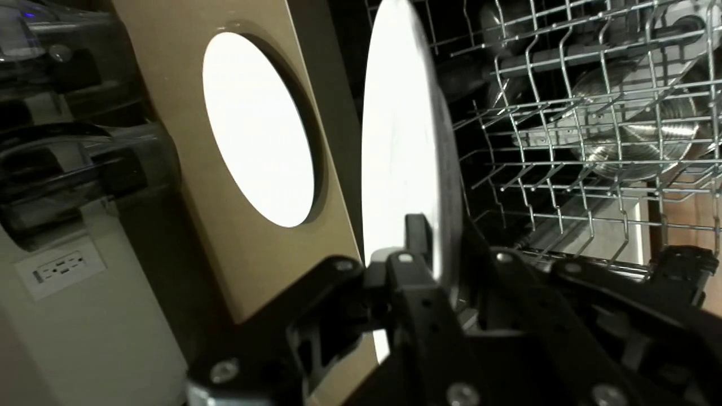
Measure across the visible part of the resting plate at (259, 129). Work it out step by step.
Real size ~ 19.7 cm
Opposite edges: (221, 33), (295, 226)
Size in pixels = sqrt((295 - 221)**2 + (226 - 33)**2) = 207 px
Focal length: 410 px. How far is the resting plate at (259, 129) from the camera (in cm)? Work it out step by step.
Depth = focal length * real size / size in pixels = 410 * 19.7 / 207 = 39.0 cm
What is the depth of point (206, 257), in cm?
83.7
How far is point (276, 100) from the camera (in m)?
0.363
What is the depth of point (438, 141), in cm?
14.4
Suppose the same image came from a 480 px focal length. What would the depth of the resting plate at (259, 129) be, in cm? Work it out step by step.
Depth = focal length * real size / size in pixels = 480 * 19.7 / 207 = 45.7 cm
